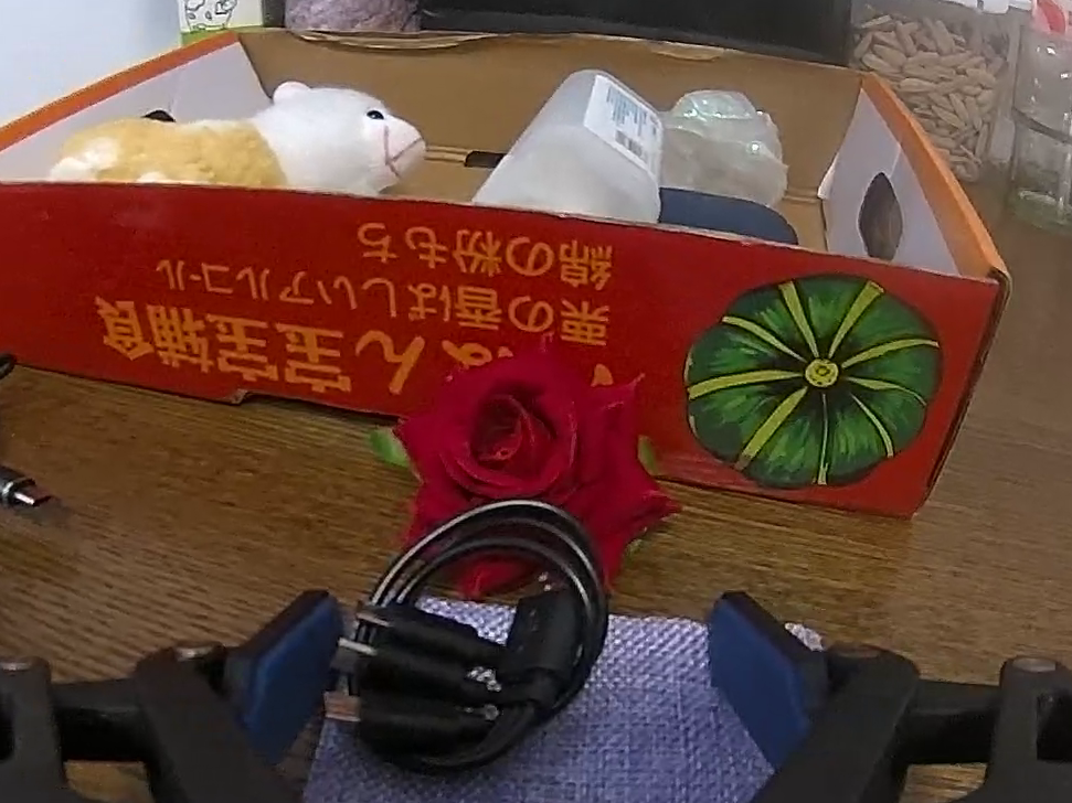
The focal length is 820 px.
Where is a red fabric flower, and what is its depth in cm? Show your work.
Location: (516, 424)
Endpoints: (397, 432), (656, 483)
Size in pixels = sqrt((656 - 397)^2 + (483 - 432)^2) = 264 px
True size ≈ 5.7 cm
Distance from the camera = focal length * true size / size in pixels = 820 * 5.7 / 264 = 17.7 cm
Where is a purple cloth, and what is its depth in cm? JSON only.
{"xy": [645, 752], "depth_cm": 14.3}
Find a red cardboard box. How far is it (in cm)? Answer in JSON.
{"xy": [816, 370], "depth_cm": 17.9}
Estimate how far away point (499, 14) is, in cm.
47.2
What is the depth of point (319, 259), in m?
0.192
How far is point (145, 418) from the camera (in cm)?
22.8
